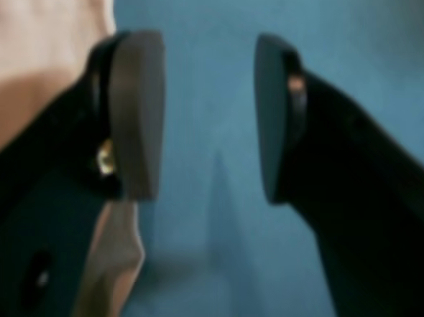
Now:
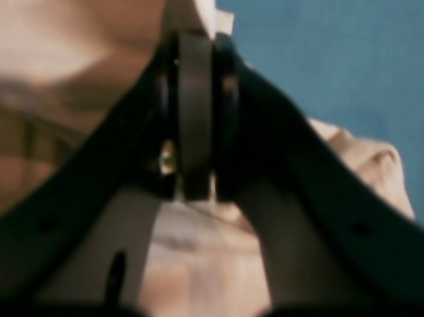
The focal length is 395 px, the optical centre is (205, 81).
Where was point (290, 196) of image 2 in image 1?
on the gripper
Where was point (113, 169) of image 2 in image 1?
on the gripper
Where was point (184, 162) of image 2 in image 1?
on the gripper
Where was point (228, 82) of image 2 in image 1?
on the gripper
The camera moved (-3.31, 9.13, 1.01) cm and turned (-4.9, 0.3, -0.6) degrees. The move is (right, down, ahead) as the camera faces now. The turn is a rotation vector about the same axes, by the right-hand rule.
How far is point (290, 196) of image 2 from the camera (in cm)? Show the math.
Match in image 1: it moves with the camera, so can't triangulate
Estimated depth ≈ 6.7 cm
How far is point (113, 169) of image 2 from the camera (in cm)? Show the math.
Match in image 1: it moves with the camera, so can't triangulate
Estimated depth ≈ 6.9 cm
